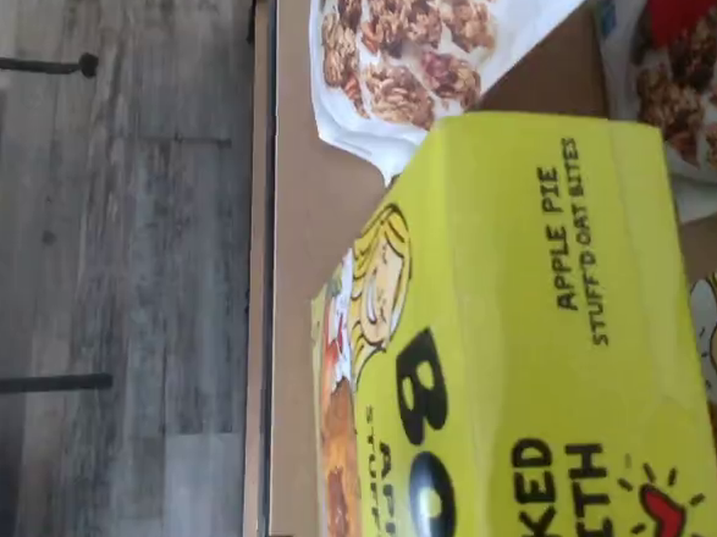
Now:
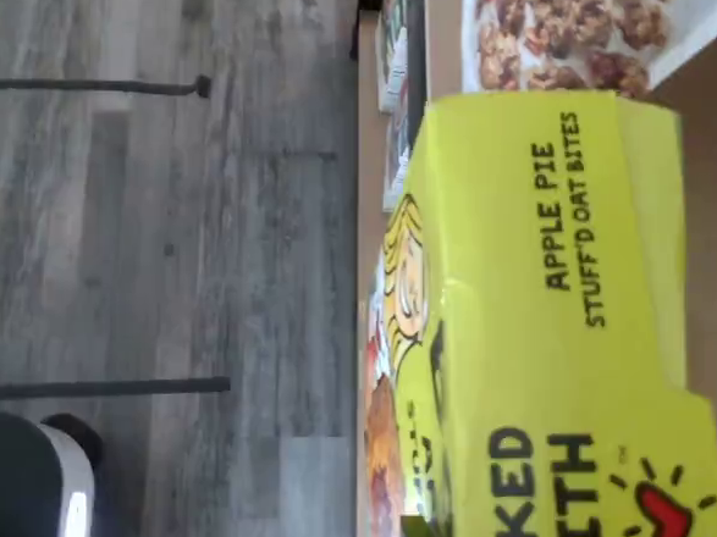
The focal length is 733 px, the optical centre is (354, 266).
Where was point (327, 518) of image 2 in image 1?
[215, 517]
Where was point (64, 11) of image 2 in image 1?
out of view
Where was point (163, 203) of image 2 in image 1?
[41, 188]
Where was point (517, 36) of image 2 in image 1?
[354, 30]
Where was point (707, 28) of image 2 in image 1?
[531, 32]
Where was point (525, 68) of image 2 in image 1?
[363, 66]
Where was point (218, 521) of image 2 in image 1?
[97, 524]
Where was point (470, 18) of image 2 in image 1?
[317, 8]
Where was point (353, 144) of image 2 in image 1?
[249, 131]
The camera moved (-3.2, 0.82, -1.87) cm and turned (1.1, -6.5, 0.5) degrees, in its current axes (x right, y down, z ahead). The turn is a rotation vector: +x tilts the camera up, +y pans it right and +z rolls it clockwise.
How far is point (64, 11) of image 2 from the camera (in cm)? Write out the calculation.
Match in image 1: out of view, so can't triangulate
Depth by eye ≈ 119.2 cm
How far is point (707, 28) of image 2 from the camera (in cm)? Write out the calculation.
Match in image 1: (531, 32)
Lens distortion: small
Corrected for the turn = (531, 32) rotated by (-1.1, 6.5, -0.5) degrees = (618, 38)
Shift in x = 618 - 707 = -89 px
Pixels from centre = 618 - 354 = 264 px
Depth = (focal length · move right - pixels from centre · move ahead) / shift = (733 · (-3.2) - 264 · (-1.87)) / (-89) = (-2345.6 - (-493.68)) / (-89) = -1851.92 / (-89) = 20.8 cm
